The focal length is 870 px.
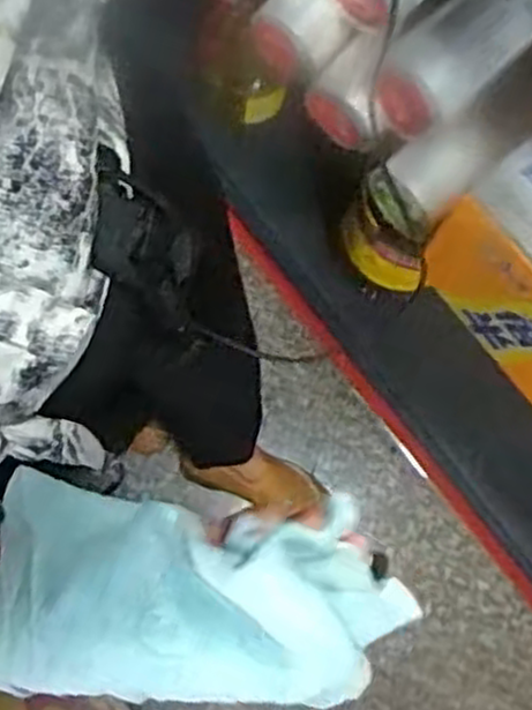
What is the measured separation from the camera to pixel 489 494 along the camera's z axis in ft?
3.841

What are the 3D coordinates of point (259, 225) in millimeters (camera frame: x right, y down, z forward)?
(-12, -187, 1249)

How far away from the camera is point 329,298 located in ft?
4.058

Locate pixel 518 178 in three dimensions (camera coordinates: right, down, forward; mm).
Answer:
(182, -128, 637)

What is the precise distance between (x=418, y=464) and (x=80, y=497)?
91.4cm

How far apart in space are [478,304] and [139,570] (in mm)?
426

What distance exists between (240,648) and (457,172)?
1.520 ft

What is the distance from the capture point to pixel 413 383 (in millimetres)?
1212

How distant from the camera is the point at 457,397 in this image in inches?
46.60

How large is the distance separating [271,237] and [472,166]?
1.865 ft

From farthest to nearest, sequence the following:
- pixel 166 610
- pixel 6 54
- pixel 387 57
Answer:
pixel 387 57 > pixel 166 610 > pixel 6 54

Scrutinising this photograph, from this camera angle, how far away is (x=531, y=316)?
2.190 ft

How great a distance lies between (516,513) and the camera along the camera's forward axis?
115.7cm

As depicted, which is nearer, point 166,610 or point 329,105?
point 166,610

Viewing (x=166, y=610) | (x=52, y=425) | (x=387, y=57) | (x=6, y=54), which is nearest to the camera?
(x=6, y=54)

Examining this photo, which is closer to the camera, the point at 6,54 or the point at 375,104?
the point at 6,54

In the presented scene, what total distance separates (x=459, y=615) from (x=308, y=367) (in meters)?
0.409

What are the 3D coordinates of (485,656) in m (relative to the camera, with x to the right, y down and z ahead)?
(0.302, 0.417, 1.231)

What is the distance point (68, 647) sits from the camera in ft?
1.216

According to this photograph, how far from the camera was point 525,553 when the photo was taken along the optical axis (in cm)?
115.6

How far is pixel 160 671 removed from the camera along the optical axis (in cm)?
37.2

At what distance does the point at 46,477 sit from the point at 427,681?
95.9cm
